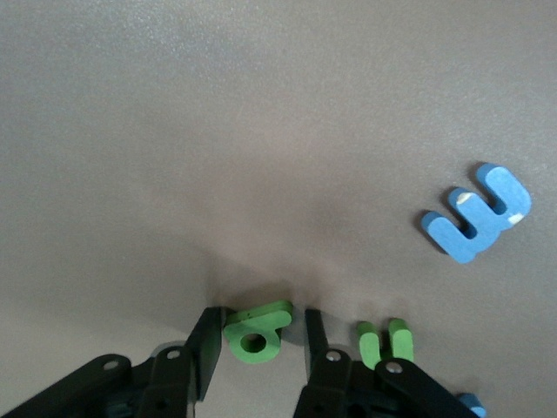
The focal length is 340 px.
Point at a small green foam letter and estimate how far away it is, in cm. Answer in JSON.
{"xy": [256, 328], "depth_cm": 15.1}
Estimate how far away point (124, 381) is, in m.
0.108
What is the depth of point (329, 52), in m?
0.123
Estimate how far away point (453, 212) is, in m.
0.137
